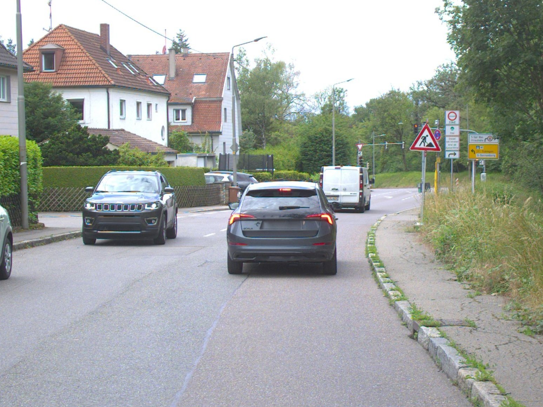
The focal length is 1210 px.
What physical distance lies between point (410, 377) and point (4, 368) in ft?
10.6

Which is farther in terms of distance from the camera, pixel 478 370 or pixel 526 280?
pixel 526 280

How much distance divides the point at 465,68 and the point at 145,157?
84.3ft

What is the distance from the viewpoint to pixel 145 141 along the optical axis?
6623 centimetres

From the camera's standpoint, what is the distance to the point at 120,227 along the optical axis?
25.7m

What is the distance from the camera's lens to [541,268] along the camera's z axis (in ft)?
44.2

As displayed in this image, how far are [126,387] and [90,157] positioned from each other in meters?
48.7

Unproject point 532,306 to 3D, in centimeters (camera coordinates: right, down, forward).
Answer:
(292, 114, 1347)

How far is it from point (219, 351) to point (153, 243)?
16946 mm

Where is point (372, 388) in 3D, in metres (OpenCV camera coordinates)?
(0.77, 1.40, 9.19)

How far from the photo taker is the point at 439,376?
9776 mm

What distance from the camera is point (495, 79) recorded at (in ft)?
125

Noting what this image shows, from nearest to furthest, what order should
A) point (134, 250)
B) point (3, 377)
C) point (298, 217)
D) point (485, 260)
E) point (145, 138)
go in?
1. point (3, 377)
2. point (485, 260)
3. point (298, 217)
4. point (134, 250)
5. point (145, 138)

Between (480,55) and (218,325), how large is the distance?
85.4ft

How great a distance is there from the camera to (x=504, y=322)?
12179 millimetres

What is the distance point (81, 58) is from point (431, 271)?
5905cm

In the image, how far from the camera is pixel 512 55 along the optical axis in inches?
1431

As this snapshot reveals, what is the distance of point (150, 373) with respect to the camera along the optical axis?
9582 millimetres

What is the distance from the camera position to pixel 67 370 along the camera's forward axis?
9.60m

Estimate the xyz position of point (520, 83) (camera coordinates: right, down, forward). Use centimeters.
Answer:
(833, -400, 4031)

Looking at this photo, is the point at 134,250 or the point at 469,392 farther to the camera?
the point at 134,250

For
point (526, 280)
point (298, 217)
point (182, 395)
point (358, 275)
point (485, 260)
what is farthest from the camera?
point (358, 275)
